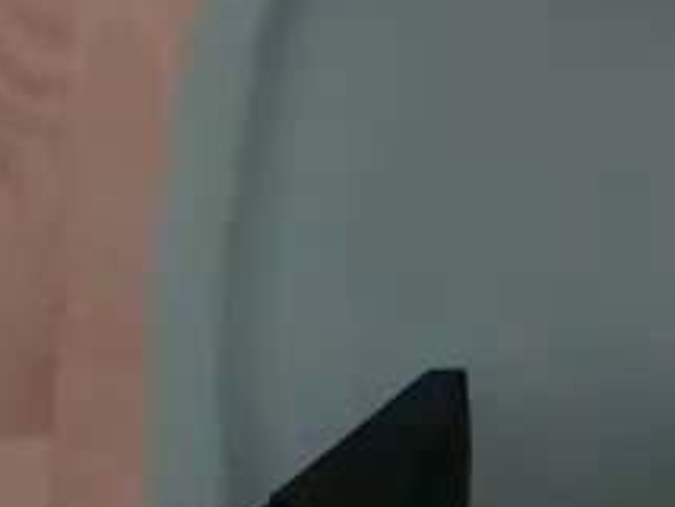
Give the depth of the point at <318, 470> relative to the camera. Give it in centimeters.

8

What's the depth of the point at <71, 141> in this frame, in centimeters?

23

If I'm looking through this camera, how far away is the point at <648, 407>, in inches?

7

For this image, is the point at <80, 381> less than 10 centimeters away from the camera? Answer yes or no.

No.

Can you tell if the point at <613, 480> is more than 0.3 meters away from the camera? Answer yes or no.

No.

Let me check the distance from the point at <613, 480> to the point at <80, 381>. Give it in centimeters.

11

